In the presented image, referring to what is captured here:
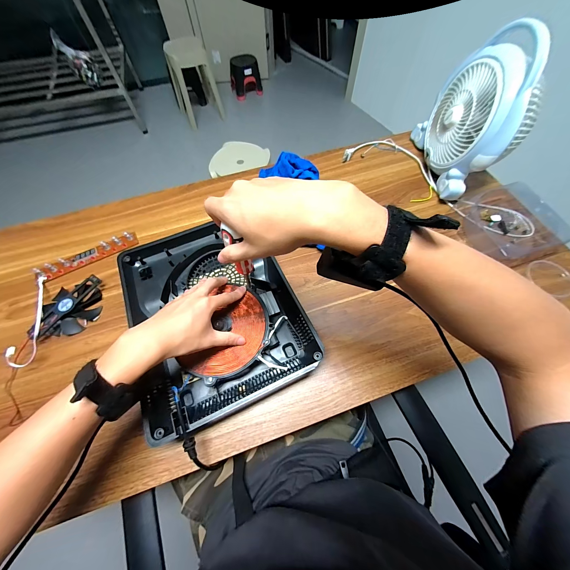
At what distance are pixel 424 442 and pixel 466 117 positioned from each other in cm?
65.2

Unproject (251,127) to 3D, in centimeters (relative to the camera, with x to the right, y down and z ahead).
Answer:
(-29.7, -139.6, 213.2)

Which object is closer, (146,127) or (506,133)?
(506,133)

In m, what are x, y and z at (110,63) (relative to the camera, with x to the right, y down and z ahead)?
(-1.137, -1.444, 1.570)

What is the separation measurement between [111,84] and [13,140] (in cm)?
92.8

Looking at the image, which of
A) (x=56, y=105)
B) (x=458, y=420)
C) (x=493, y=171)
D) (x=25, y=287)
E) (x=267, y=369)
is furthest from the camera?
(x=56, y=105)

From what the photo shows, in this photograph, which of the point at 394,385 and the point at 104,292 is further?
the point at 104,292

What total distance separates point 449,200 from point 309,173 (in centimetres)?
34.3

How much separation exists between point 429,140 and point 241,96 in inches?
85.70

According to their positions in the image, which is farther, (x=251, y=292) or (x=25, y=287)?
(x=25, y=287)

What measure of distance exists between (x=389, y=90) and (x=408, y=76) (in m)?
0.170

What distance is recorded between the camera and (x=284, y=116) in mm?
2220

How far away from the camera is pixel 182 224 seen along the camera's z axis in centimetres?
56.0

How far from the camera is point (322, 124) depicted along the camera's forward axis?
86.79 inches

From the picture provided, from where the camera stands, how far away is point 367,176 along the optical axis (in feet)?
2.069

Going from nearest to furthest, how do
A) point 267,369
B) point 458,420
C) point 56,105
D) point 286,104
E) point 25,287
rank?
point 267,369 < point 458,420 < point 25,287 < point 56,105 < point 286,104

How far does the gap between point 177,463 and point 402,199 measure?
690 mm

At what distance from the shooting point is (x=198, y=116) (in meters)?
2.008

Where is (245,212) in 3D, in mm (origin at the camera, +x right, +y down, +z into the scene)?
(-35, -65, 216)

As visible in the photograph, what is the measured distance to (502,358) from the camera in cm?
20.8

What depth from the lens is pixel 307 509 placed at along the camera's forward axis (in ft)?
1.116

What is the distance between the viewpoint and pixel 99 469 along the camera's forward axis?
1.168 feet

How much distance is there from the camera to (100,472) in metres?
0.355
